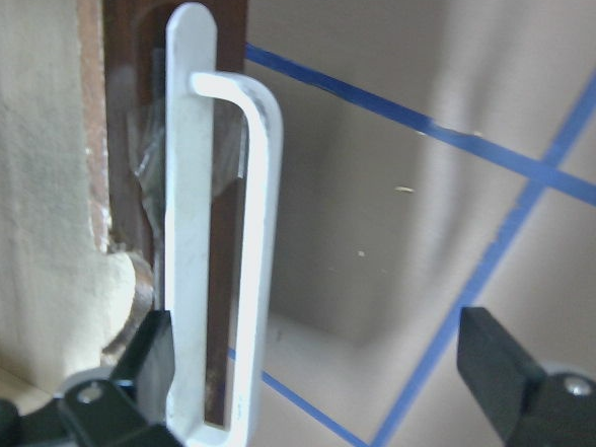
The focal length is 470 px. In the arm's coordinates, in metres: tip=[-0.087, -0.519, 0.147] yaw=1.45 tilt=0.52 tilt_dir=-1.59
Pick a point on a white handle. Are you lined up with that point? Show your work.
White handle: pixel (263, 265)
Where the gripper would land: (427, 211)
Error right in the image ≈ -0.021 m
Error up in the image ≈ 0.015 m, after correcting for the viewing angle (in raw pixels, the point is below the landing spot)
Image right, in the arm's axes = (cos(yaw), sin(yaw)) = (cos(1.45), sin(1.45)) = (0.121, 0.993)
Image up, in the arm's axes = (-sin(yaw), cos(yaw)) = (-0.993, 0.121)
Move = error right · image right + error up · image up = -0.021 · (0.121, 0.993) + 0.015 · (-0.993, 0.121) = (-0.017, -0.019) m
Target = tip + move = (-0.087, -0.519) + (-0.017, -0.019) = (-0.104, -0.538) m
Length of the move = √((-0.017)² + (-0.019)²) = 0.025 m
Lined up (within 0.02 m)? 0.025 ≥ 0.02, so no
